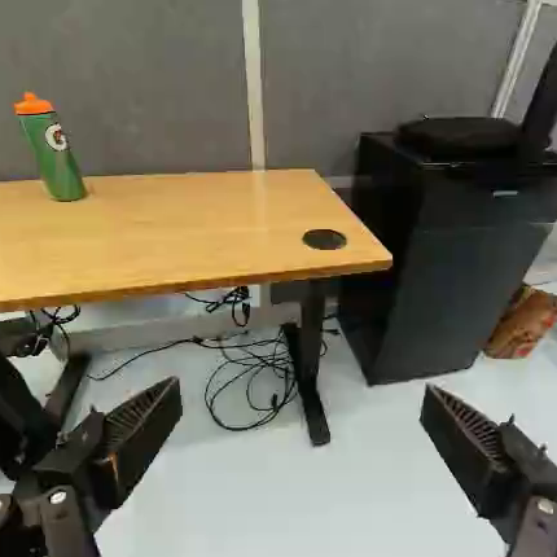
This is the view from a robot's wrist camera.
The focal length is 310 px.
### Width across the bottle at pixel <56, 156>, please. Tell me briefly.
About 0.074 meters.

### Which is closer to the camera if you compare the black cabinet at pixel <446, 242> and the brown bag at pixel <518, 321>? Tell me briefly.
The black cabinet, by the look of it.

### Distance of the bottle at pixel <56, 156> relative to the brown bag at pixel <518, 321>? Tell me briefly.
Close to 1.565 meters.

